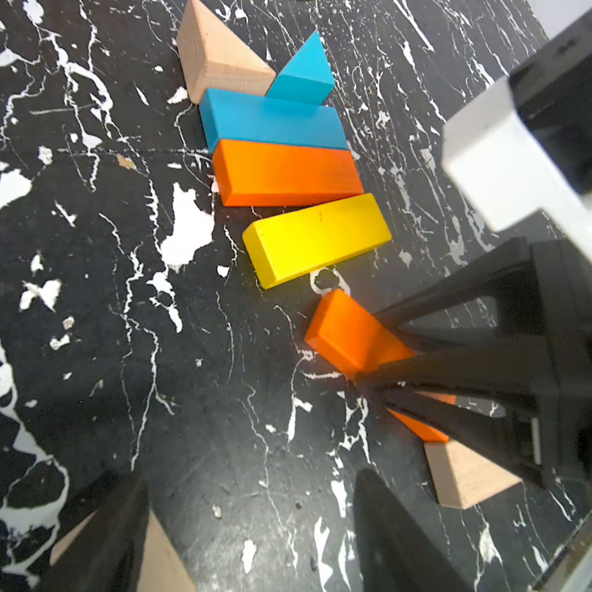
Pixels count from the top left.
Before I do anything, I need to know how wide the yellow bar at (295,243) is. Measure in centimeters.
3.1
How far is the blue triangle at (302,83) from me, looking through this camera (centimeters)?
20.9
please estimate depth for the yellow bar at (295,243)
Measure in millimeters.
185
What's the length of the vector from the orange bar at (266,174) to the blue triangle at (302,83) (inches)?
2.4
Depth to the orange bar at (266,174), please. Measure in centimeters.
19.2
